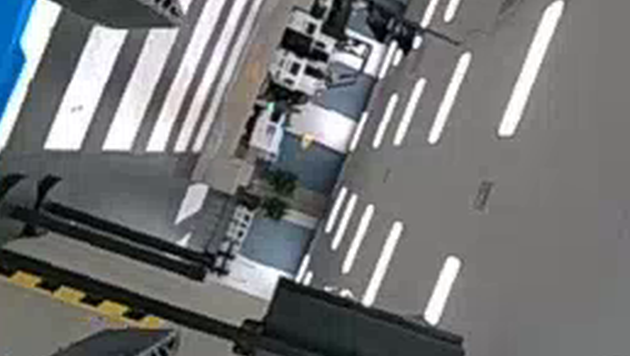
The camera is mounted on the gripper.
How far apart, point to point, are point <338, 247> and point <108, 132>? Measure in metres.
6.9 m
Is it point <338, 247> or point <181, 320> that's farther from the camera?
Point <338, 247>
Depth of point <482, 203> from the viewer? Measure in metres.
4.2 m
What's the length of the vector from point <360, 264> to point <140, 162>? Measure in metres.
4.3 m
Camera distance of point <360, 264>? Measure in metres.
7.6 m
